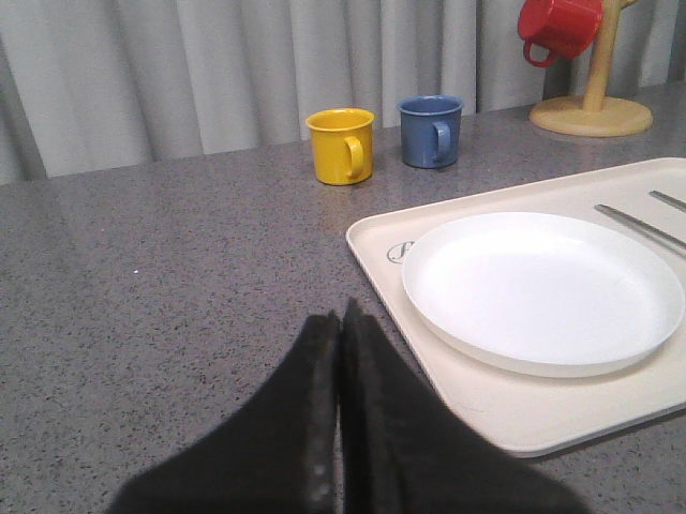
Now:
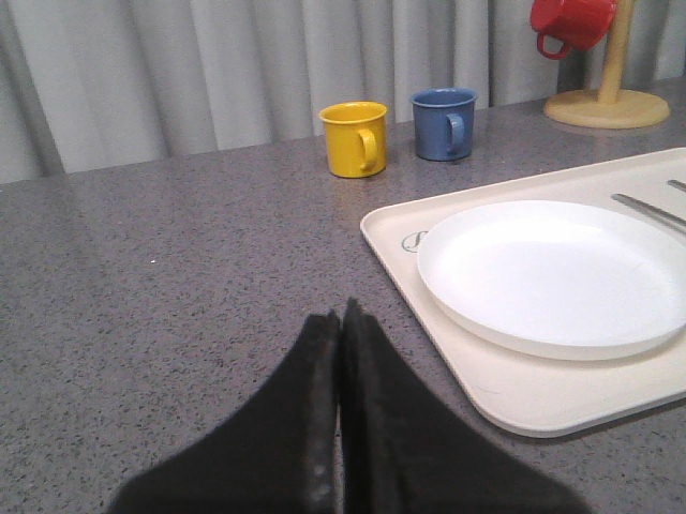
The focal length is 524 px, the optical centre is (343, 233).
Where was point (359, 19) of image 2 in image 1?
[346, 24]
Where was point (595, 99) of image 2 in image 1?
[580, 106]
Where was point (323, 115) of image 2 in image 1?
[310, 122]
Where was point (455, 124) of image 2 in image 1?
[441, 132]
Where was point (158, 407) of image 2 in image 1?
[139, 426]
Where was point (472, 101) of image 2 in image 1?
[458, 109]
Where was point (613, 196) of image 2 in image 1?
[596, 207]
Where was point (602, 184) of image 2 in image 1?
[586, 195]
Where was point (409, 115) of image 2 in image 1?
[397, 120]
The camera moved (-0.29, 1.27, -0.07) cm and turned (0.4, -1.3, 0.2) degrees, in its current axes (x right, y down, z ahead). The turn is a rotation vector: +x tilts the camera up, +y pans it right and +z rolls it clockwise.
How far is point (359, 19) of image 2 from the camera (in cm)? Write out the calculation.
Same point in image 1: (346, 24)
Lens distortion: small
Corrected for the turn = (346, 24) rotated by (-0.4, 1.3, -0.2) degrees = (357, 28)
Parallax in y = 28 - 19 = 9 px, too small to triangulate
Depth ~ 71.6 cm
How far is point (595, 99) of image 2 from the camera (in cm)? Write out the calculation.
Same point in image 1: (580, 106)
Lens distortion: small
Corrected for the turn = (580, 106) rotated by (-0.4, 1.3, -0.2) degrees = (594, 108)
Parallax in y = 108 - 99 = 9 px, too small to triangulate
Depth ~ 75.5 cm
